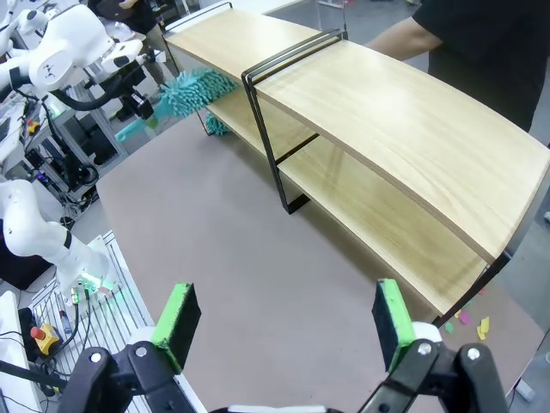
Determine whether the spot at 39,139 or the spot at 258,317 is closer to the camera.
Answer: the spot at 258,317
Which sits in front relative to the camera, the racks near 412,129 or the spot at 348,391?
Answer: the racks near 412,129
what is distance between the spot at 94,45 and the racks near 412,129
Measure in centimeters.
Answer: around 57.2 centimeters
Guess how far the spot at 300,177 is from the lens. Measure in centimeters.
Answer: around 55.9 centimeters
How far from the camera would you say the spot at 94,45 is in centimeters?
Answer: around 46.3 centimeters
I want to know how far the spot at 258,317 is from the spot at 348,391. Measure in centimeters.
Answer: around 22.6 centimeters
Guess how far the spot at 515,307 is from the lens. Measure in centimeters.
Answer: around 47.6 centimeters
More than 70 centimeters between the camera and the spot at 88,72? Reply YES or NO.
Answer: NO
